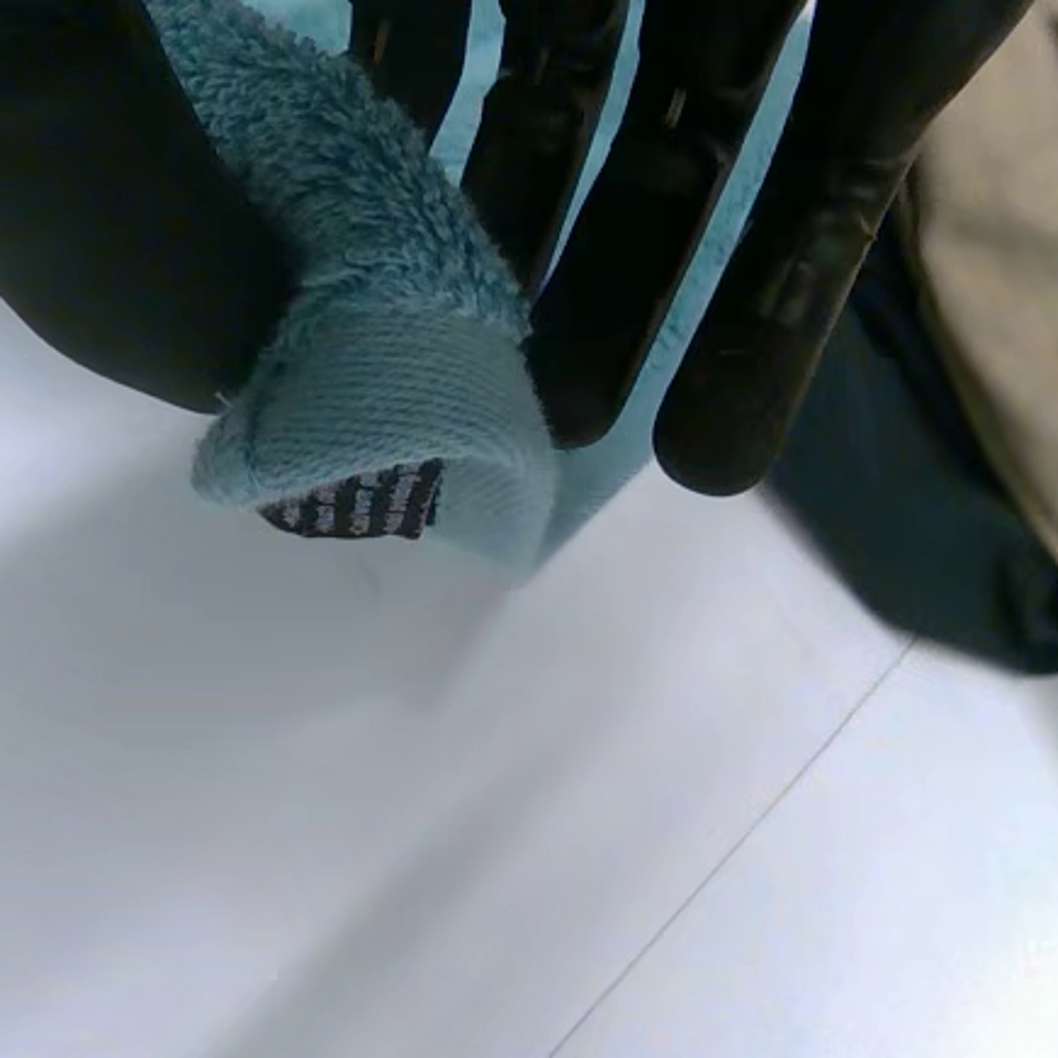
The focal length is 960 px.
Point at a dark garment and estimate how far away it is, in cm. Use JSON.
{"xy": [884, 473], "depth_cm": 28.4}
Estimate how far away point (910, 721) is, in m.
0.293
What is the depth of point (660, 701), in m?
0.259
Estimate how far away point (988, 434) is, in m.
0.284
